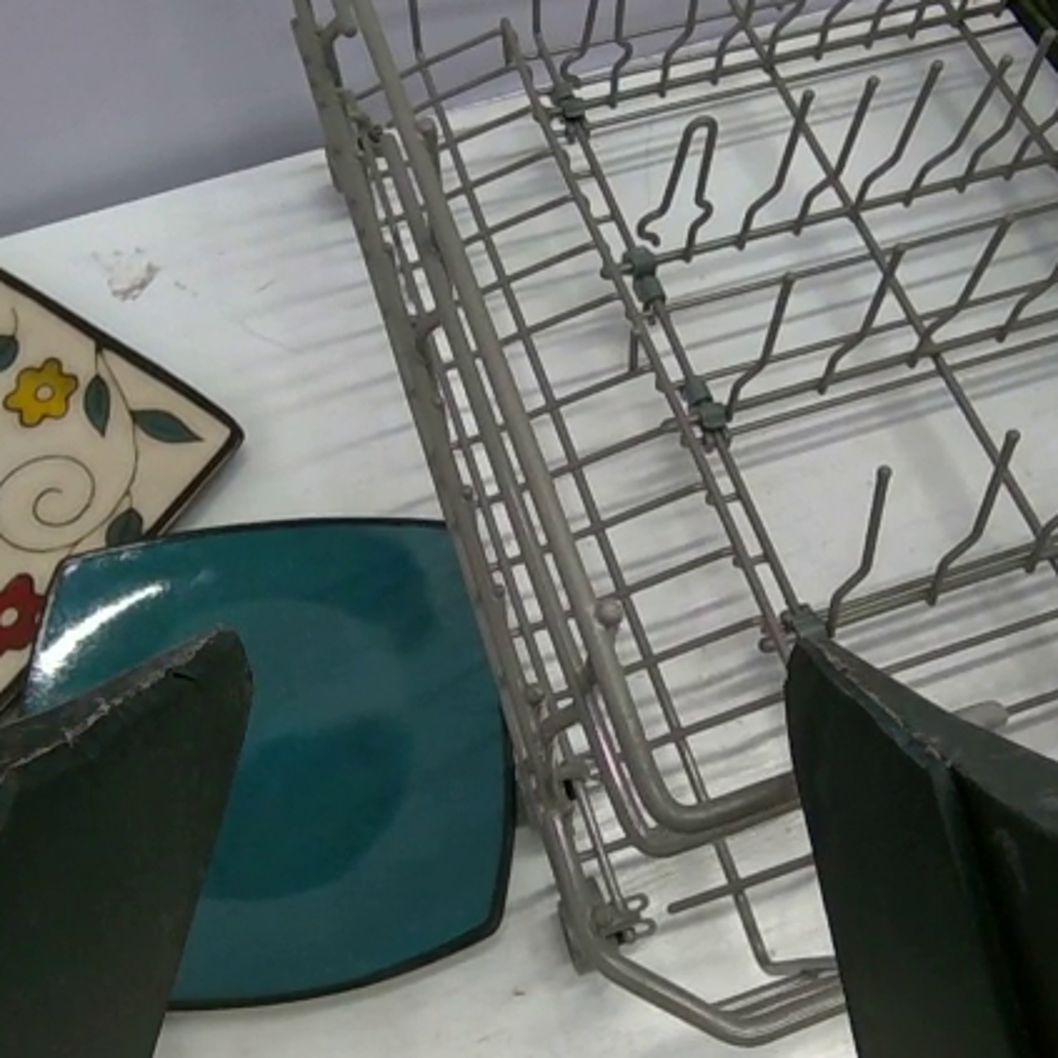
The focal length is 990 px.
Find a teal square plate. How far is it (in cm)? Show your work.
Pixel: (361, 851)
Edges: (224, 530), (325, 992)
Apparent size = √((325 − 224)² + (992 − 530)²) = 473 px
True size ≈ 18.7 cm
Depth = focal length × true size / apparent size = 990 × 18.7 / 473 = 39.1 cm
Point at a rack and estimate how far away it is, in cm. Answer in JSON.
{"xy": [784, 311], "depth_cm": 46.2}
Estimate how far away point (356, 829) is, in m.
0.368
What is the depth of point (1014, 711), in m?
0.391
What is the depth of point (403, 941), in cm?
34.6
